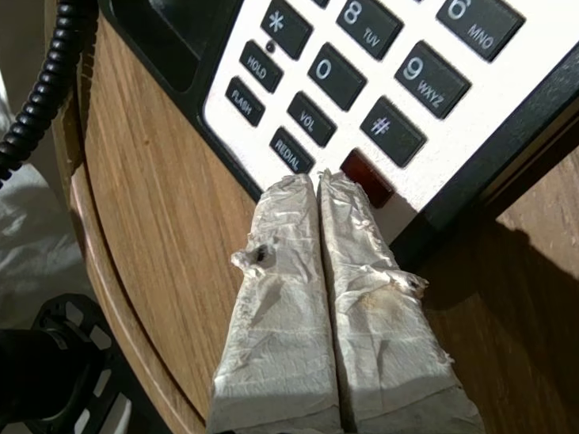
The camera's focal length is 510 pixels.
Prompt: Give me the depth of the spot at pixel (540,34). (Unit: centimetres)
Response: About 9.7 centimetres

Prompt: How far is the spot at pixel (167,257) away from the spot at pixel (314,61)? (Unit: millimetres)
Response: About 146 millimetres

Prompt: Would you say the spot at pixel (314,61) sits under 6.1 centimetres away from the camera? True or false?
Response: False

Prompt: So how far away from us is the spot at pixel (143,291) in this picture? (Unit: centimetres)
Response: About 26.3 centimetres

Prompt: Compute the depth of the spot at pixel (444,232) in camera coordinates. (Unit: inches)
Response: About 4.8 inches

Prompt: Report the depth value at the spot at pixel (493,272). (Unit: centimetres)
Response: About 15.4 centimetres

